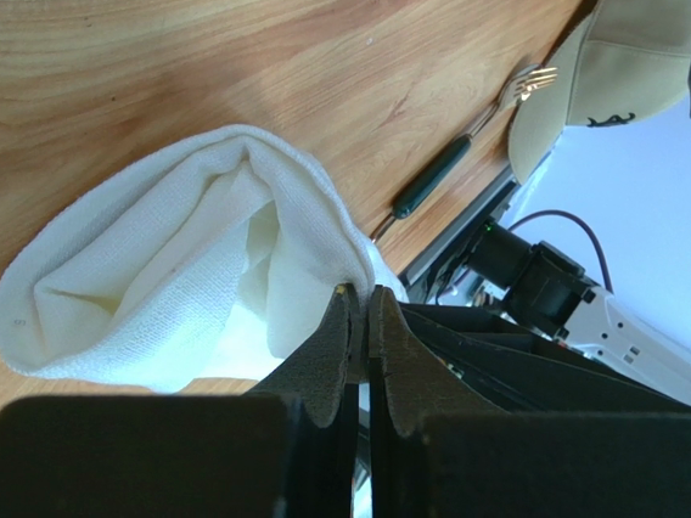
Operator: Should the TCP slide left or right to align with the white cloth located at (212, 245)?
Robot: left
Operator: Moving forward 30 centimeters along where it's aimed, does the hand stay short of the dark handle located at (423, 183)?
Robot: No.
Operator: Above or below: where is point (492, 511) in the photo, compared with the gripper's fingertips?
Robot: Below.
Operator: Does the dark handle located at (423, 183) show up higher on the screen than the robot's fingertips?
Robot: Yes.
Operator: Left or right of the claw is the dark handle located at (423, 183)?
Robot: right
